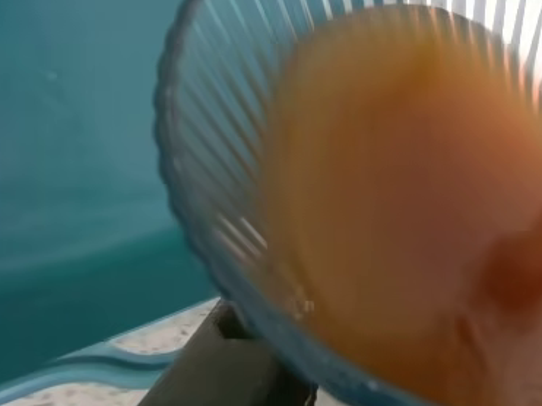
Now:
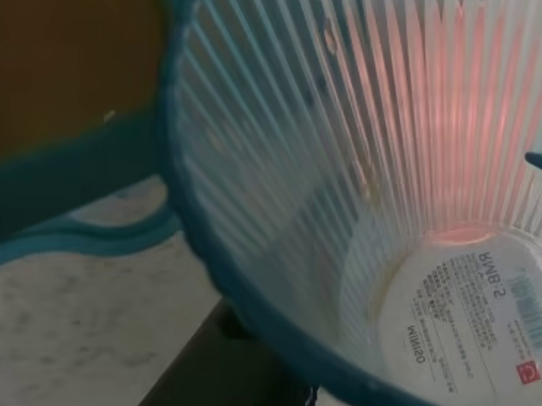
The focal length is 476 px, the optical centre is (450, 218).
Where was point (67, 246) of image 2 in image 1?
[98, 375]
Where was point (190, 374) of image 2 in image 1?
on the gripper
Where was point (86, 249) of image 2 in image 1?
[116, 379]
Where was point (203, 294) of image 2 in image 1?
out of view
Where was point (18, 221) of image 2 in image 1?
[69, 338]
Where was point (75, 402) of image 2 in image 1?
out of view
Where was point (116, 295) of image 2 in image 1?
hidden
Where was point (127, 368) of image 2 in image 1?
out of view
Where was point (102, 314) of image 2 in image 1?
out of view
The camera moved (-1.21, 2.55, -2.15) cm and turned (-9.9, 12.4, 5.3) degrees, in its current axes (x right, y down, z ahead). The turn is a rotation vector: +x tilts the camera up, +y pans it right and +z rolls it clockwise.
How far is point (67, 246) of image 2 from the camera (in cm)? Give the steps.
Same point in image 1: (98, 375)
Lens distortion: too large to triangulate
Estimated depth ≈ 13.9 cm
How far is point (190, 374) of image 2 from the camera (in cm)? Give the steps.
Same point in image 1: it moves with the camera, so can't triangulate
Estimated depth ≈ 7.3 cm
